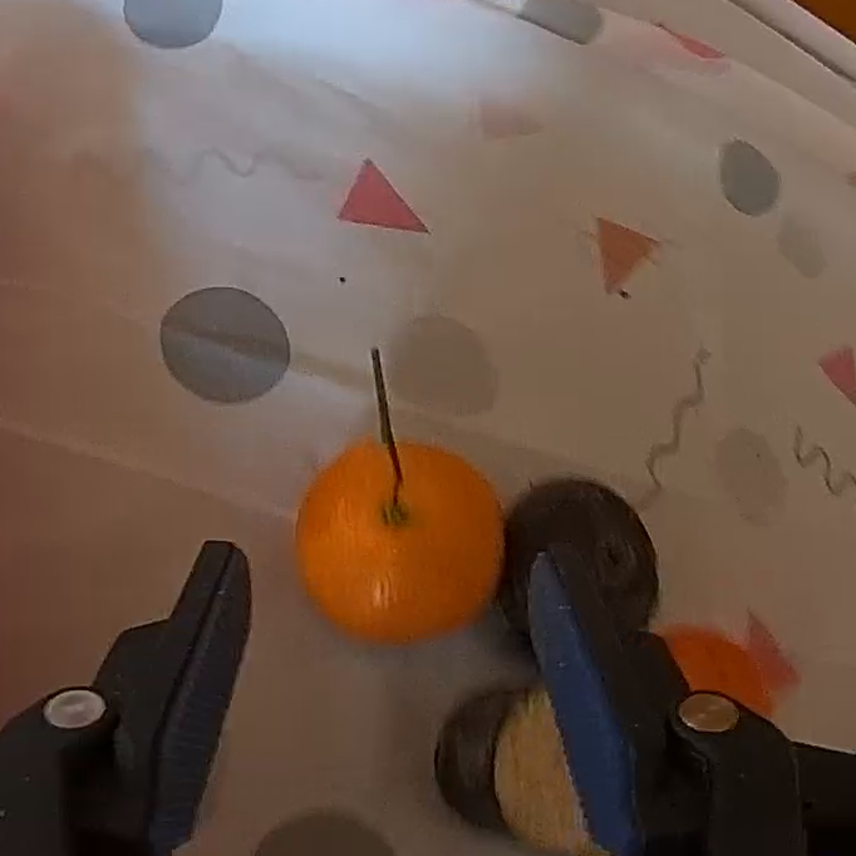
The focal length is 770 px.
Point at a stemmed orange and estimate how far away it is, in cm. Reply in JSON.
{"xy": [401, 552], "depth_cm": 13.4}
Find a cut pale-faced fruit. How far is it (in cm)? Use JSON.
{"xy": [507, 766], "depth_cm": 12.8}
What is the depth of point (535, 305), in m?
0.217
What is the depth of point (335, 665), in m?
0.151
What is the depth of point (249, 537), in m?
0.158
